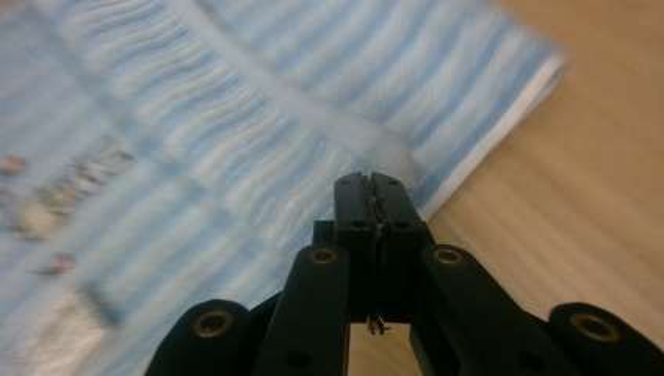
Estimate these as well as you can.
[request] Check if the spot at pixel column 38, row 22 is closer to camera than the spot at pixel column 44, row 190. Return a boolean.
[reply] false
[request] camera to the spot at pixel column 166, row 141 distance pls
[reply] Roughly 15.9 centimetres.
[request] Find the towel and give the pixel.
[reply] column 259, row 118
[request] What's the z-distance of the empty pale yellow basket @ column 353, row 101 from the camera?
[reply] I don't see an empty pale yellow basket.
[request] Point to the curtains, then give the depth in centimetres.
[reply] No curtains in view, so I can't say.
